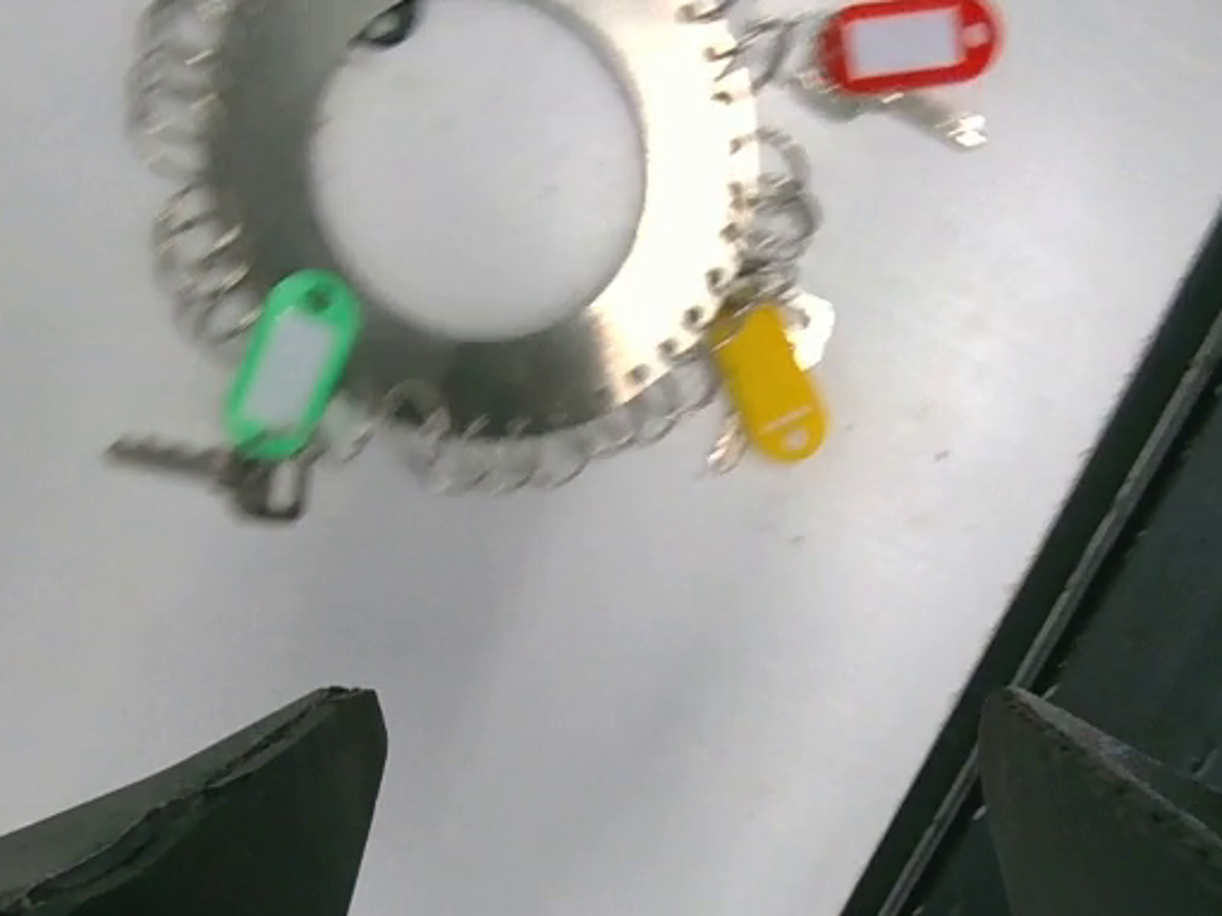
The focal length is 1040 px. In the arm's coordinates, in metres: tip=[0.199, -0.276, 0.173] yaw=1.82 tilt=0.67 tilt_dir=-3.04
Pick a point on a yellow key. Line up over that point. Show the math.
Yellow key: pixel (766, 383)
Where the gripper would land: (623, 533)
Offset right in the picture: about 0.038 m
Offset up in the picture: about 0.042 m
Picture right, in the arm's axes = (cos(yaw), sin(yaw)) = (cos(1.82), sin(1.82)) = (-0.247, 0.969)
Picture up, in the arm's axes = (-sin(yaw), cos(yaw)) = (-0.969, -0.247)
Move = offset right * picture right + offset up * picture up = 0.038 * (-0.247, 0.969) + 0.042 * (-0.969, -0.247) = (-0.050, 0.026) m
Target = tip + move = (0.199, -0.276) + (-0.050, 0.026) = (0.149, -0.250) m
Length of the move = sqrt((-0.050)^2 + 0.026^2) = 0.056 m
Lined up before moving (within 0.02 m)? 0.056 >= 0.02, so no
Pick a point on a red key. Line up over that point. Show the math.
Red key: pixel (893, 46)
Where the gripper would land: (623, 533)
Offset right in the picture: about 0.072 m
Offset up in the picture: about 0.129 m
Picture right, in the arm's axes = (cos(yaw), sin(yaw)) = (cos(1.82), sin(1.82)) = (-0.247, 0.969)
Picture up, in the arm's axes = (-sin(yaw), cos(yaw)) = (-0.969, -0.247)
Move = offset right * picture right + offset up * picture up = 0.072 * (-0.247, 0.969) + 0.129 * (-0.969, -0.247) = (-0.143, 0.038) m
Target = tip + move = (0.199, -0.276) + (-0.143, 0.038) = (0.056, -0.238) m
Length of the move = sqrt((-0.143)^2 + 0.038^2) = 0.148 m
Lined up before moving (within 0.02 m)? 0.148 >= 0.02, so no
